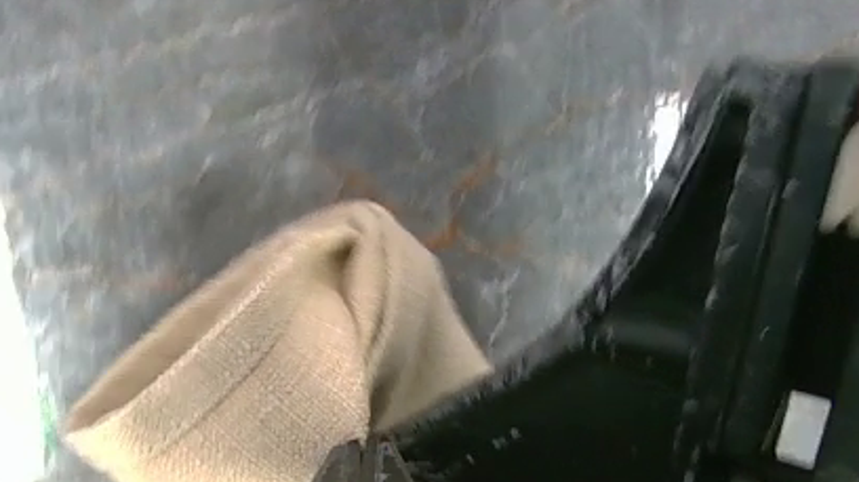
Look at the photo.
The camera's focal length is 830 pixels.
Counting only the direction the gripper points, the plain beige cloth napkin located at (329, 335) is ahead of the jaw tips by 24 millimetres.
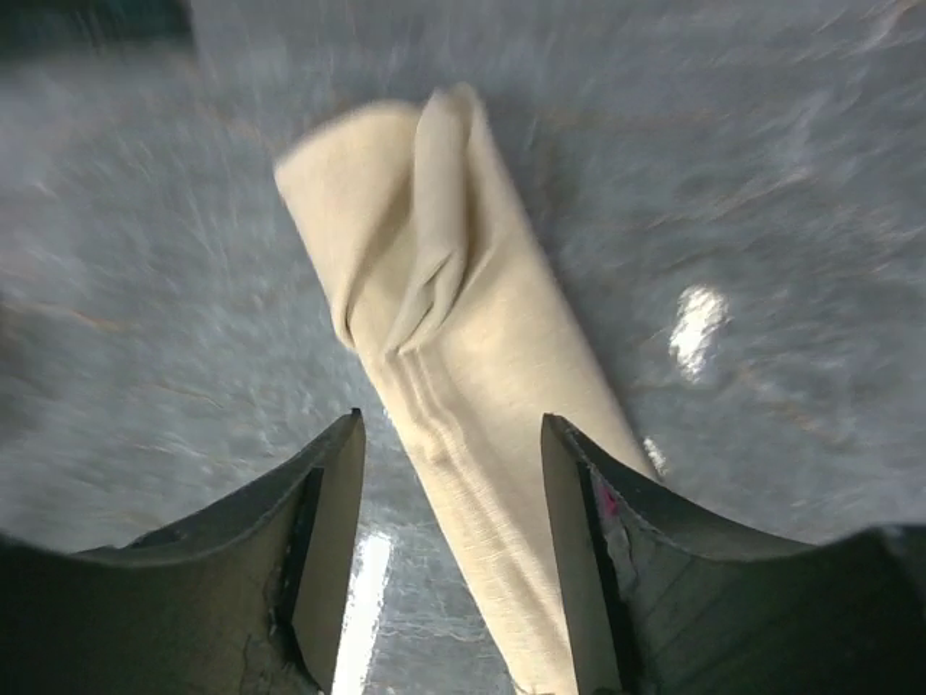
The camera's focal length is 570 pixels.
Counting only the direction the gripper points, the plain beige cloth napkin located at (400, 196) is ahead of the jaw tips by 98 millimetres.
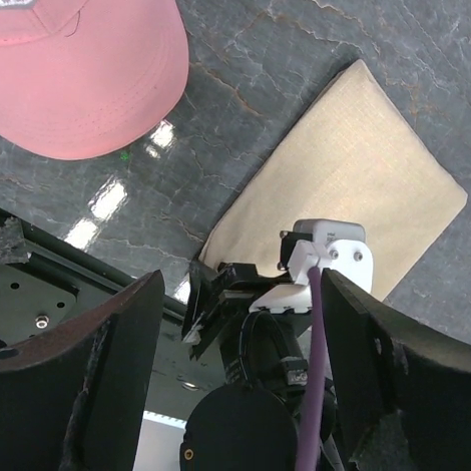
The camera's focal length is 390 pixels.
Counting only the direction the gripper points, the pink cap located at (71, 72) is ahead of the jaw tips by 137 millimetres.
